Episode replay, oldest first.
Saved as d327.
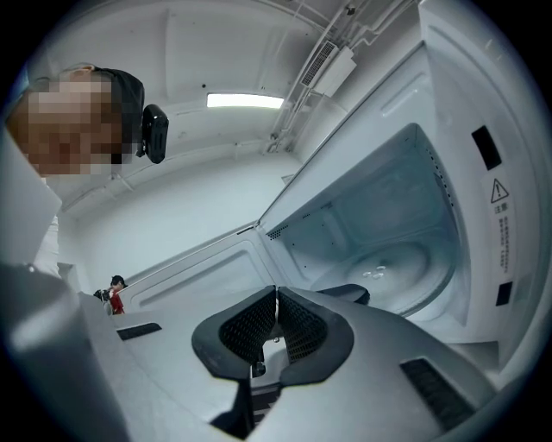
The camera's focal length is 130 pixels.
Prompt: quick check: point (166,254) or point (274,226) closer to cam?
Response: point (274,226)

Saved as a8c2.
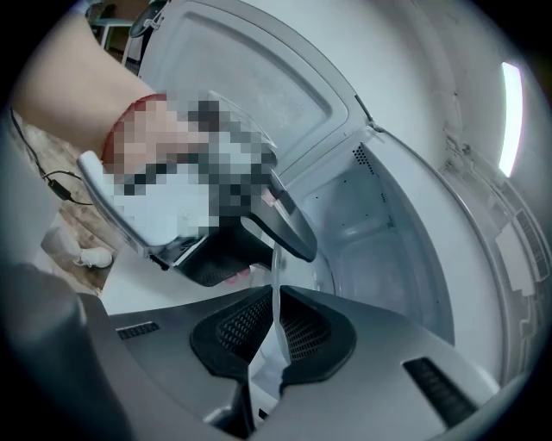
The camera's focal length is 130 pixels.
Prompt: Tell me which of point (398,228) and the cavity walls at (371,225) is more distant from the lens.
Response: the cavity walls at (371,225)

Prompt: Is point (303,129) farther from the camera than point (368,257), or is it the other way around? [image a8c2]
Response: point (368,257)

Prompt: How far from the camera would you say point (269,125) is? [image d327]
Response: 278.9 centimeters

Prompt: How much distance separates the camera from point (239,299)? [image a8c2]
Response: 7.9 centimeters

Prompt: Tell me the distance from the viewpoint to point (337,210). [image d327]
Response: 39.8 centimeters

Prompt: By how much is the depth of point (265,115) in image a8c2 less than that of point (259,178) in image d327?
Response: 276.3 centimeters

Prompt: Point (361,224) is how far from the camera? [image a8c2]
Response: 30.3 centimeters

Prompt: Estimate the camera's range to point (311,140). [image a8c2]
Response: 16.6 centimeters

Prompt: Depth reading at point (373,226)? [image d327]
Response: 33.5 centimeters

